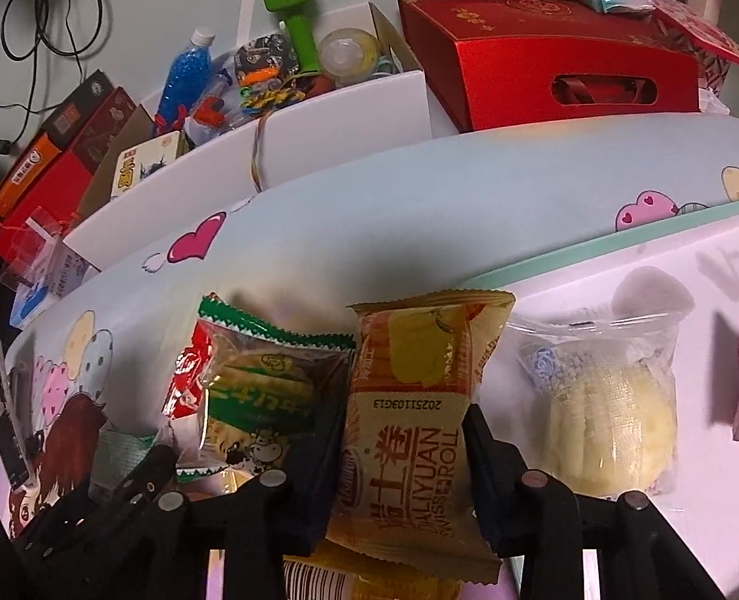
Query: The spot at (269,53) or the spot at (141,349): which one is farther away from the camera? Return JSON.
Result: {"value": "spot at (269,53)"}
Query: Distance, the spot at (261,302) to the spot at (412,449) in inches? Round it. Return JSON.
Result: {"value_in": 6}
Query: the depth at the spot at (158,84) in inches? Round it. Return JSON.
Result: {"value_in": 17}
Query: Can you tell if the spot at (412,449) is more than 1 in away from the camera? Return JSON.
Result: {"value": true}
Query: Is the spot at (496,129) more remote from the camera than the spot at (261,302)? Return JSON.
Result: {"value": true}
